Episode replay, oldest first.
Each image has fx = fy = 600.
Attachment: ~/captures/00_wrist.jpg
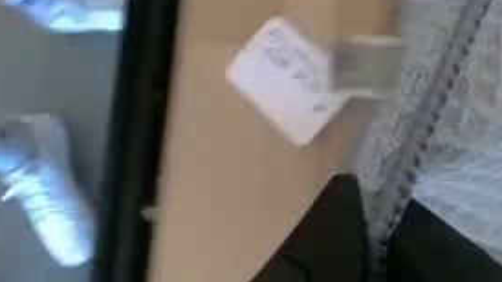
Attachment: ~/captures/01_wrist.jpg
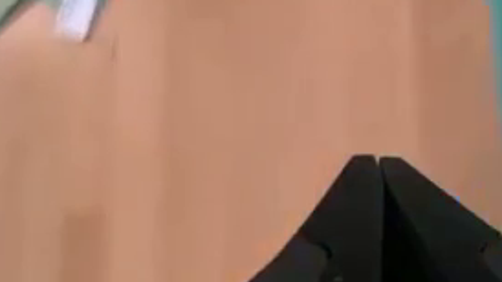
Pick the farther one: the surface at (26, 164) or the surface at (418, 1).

the surface at (26, 164)

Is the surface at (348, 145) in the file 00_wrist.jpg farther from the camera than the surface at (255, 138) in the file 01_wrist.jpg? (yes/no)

no

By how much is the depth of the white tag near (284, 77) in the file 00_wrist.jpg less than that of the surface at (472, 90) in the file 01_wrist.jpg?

0.095 metres

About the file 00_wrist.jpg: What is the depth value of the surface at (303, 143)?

approx. 0.250 metres

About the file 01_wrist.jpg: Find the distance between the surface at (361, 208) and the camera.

approx. 0.087 metres

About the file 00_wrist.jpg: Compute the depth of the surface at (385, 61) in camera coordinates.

approx. 0.236 metres

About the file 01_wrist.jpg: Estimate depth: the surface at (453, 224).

approx. 0.082 metres

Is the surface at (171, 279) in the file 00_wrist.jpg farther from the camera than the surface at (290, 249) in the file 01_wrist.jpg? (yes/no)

yes

